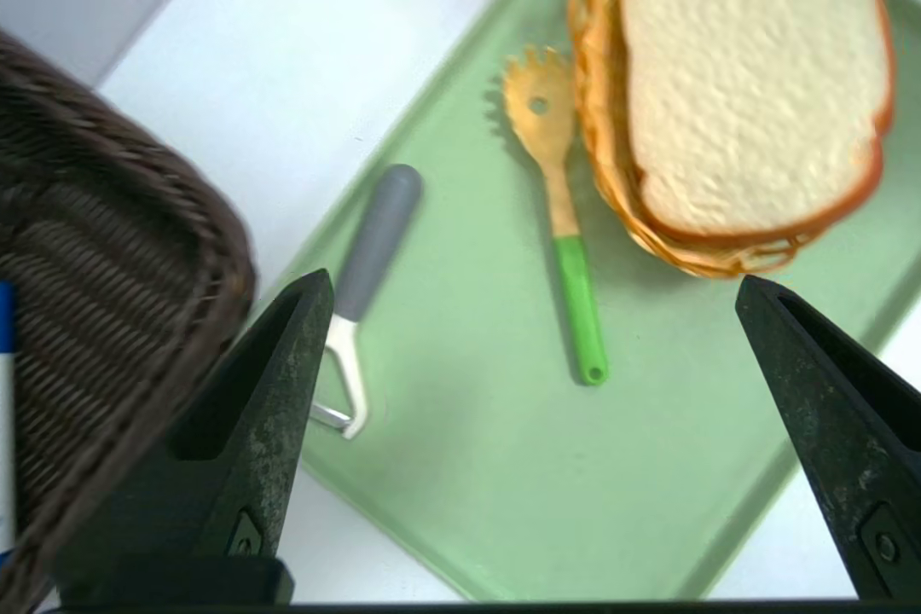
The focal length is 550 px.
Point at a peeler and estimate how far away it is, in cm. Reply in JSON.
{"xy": [363, 281], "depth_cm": 28.4}
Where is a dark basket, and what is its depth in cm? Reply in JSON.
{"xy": [101, 230], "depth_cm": 30.5}
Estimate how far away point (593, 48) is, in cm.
26.1
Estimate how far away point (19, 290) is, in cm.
30.4
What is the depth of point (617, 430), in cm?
28.5
